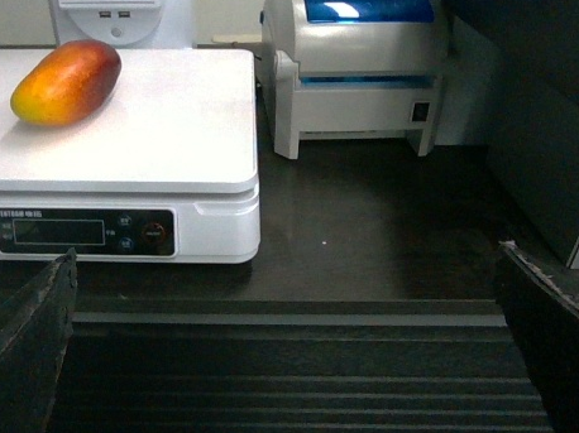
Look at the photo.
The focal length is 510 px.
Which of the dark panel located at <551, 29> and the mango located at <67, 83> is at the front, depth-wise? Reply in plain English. Of the two, the dark panel located at <551, 29> and the mango located at <67, 83>, the one nearest the camera is the dark panel.
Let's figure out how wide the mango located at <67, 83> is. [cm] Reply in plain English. The mango located at <67, 83> is roughly 6.0 cm across.
